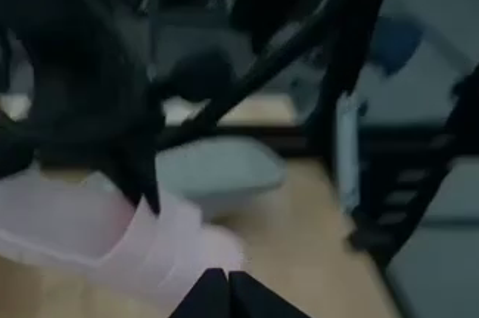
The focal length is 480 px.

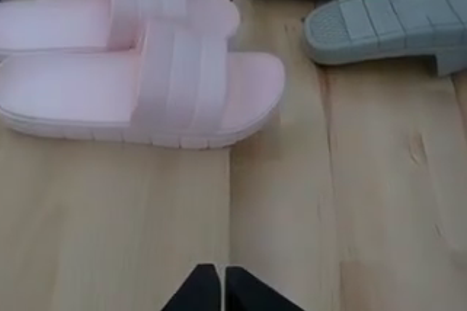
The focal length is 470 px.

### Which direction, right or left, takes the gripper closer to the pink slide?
Left

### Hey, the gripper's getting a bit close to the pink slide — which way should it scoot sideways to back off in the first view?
Right

